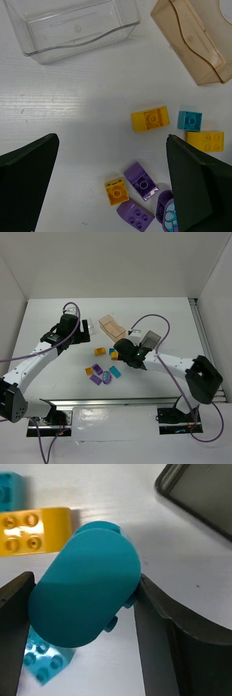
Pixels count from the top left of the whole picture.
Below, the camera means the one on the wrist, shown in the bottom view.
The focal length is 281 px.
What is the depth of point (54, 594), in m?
0.132
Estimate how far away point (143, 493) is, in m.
0.218
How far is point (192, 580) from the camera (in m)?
0.217
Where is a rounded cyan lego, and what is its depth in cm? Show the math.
Location: (89, 575)
Endpoints: (47, 641), (126, 538)
Size in pixels = √((126 - 47)² + (641 - 538)²) = 130 px
Real size ≈ 6.3 cm
Depth = focal length · real size / size in pixels = 281 · 6.3 / 130 = 13.6 cm
